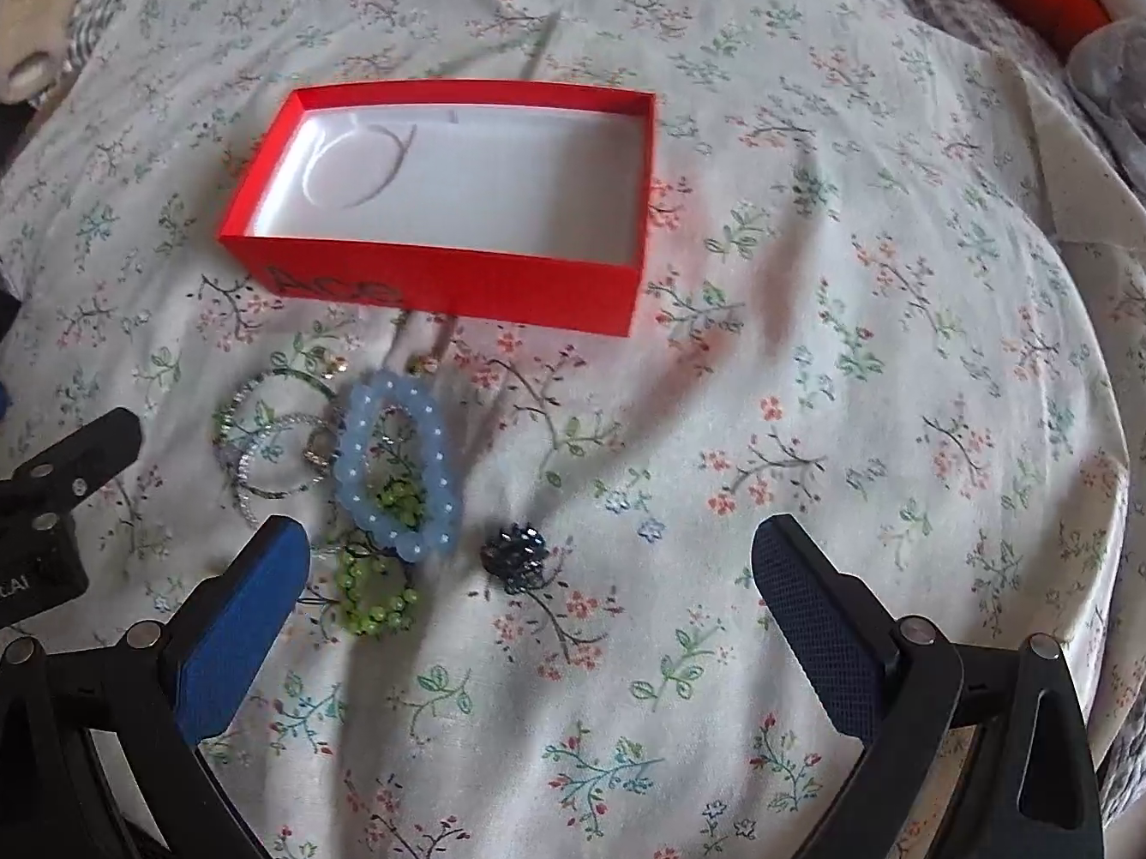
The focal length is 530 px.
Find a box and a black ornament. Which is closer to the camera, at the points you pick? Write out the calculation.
Box: at (464, 198), depth ≈ 21.4 cm
Black ornament: at (516, 549), depth ≈ 18.5 cm
Depths: 18.5 < 21.4
Closer: black ornament
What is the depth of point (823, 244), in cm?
23.7
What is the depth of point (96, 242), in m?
0.256
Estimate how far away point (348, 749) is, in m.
0.162
